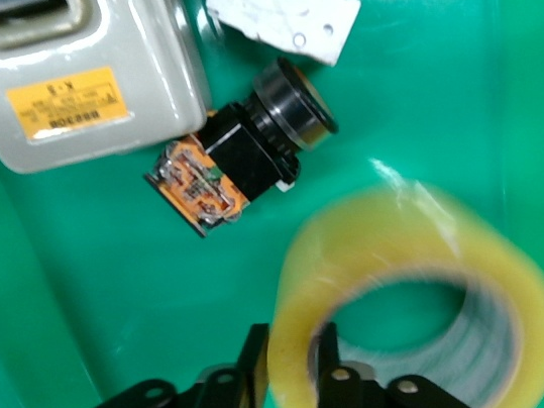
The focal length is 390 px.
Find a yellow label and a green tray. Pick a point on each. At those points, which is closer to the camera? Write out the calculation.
Yellow label: pixel (69, 102), depth ≈ 10.8 cm
Green tray: pixel (93, 285), depth ≈ 18.0 cm
Depths: 10.8 < 18.0
Closer to the camera: yellow label
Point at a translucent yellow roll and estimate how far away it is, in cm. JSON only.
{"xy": [415, 244], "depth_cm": 12.8}
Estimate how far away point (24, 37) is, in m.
0.101
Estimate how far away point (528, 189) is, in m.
0.165
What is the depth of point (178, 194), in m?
0.142
